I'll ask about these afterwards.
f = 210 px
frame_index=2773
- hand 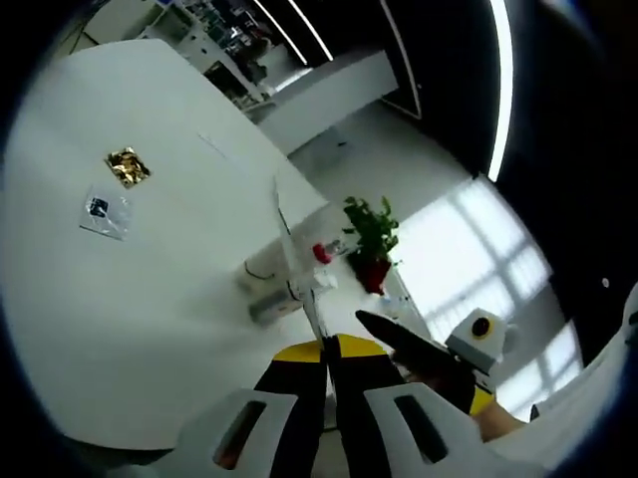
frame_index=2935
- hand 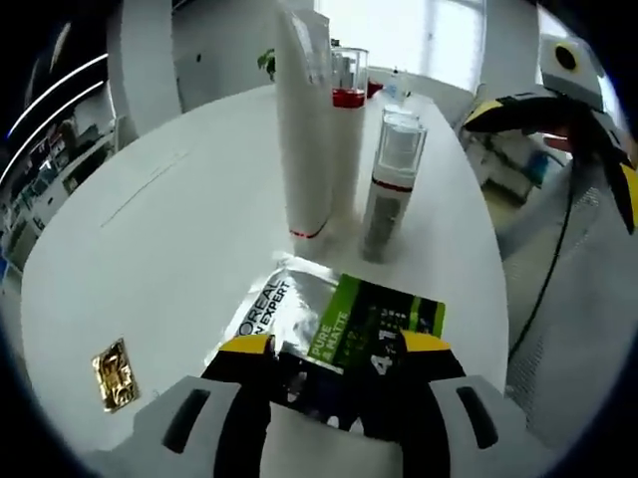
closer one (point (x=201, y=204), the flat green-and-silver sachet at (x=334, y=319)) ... The flat green-and-silver sachet at (x=334, y=319).
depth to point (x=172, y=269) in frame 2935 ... 0.6 feet.
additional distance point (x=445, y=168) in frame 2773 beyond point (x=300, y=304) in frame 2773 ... 7.5 feet.
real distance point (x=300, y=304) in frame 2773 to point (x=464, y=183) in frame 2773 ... 9.8 feet.
